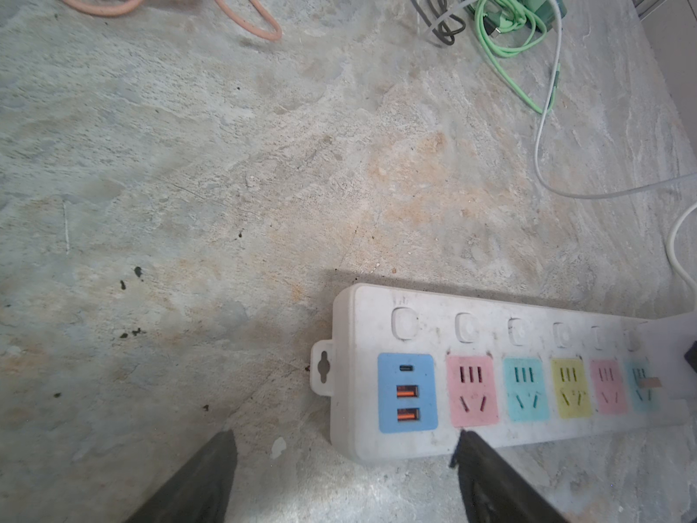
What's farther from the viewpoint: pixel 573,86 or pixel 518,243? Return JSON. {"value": "pixel 573,86"}
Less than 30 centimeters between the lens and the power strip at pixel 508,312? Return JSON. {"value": true}
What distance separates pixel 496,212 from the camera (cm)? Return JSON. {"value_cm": 25.5}
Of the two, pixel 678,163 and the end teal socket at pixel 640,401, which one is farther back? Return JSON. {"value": "pixel 678,163"}
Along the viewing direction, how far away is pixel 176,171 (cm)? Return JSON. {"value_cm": 15.9}
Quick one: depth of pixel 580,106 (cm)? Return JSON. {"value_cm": 37.3}
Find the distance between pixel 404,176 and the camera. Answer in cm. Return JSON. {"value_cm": 22.3}
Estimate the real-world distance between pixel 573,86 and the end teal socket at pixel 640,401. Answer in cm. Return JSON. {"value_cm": 34.9}
